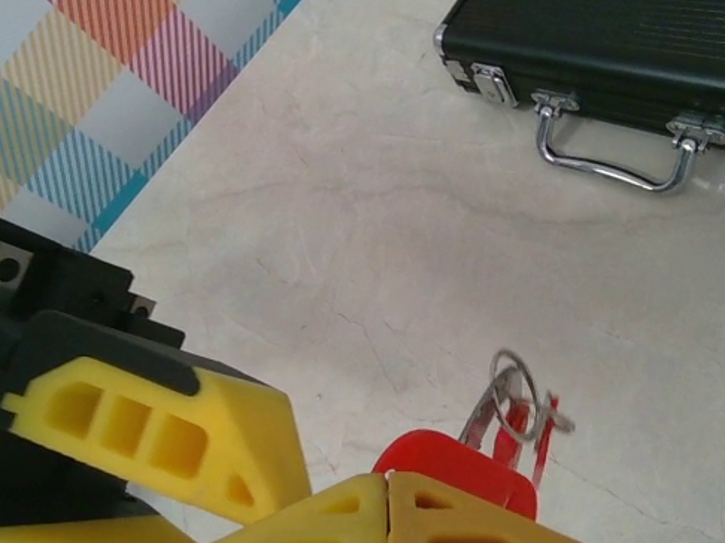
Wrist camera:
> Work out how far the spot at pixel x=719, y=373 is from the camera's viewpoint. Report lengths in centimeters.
About 30.0 cm.
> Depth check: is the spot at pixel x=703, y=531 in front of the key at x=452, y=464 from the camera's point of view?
No.
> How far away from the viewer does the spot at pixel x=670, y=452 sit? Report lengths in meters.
About 0.296 m.
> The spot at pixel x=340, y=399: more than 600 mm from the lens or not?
No.
